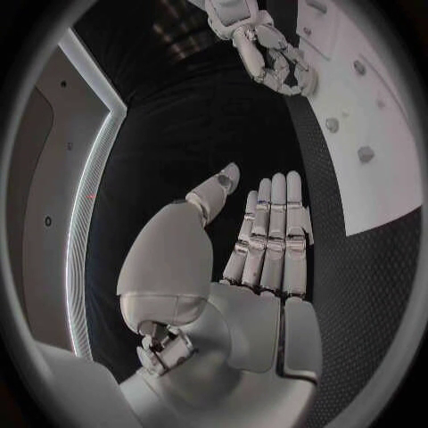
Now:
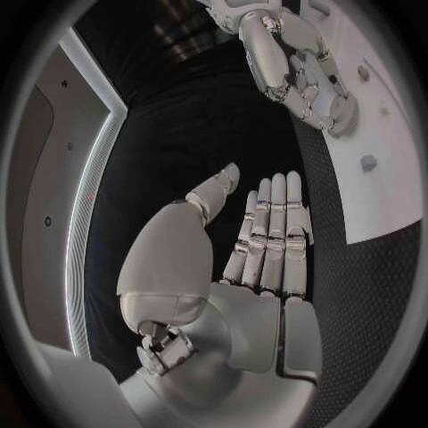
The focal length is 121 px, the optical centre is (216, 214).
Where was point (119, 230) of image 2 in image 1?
[120, 230]
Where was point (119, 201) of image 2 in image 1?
[119, 201]
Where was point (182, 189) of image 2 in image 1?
[182, 189]
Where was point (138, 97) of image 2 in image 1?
[138, 96]
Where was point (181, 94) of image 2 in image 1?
[180, 93]
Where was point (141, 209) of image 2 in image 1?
[141, 209]
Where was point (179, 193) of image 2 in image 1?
[179, 192]
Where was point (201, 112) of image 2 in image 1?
[201, 111]
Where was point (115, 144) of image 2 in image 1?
[115, 144]
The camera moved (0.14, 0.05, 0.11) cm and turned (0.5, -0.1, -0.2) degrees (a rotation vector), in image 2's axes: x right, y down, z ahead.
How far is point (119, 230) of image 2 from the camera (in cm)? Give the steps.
Same point in image 1: (120, 230)
Lens distortion: too large to triangulate
Depth: about 71.6 cm
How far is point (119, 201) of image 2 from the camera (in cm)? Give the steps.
Same point in image 1: (119, 201)
Lens distortion: too large to triangulate
Depth: about 77.7 cm
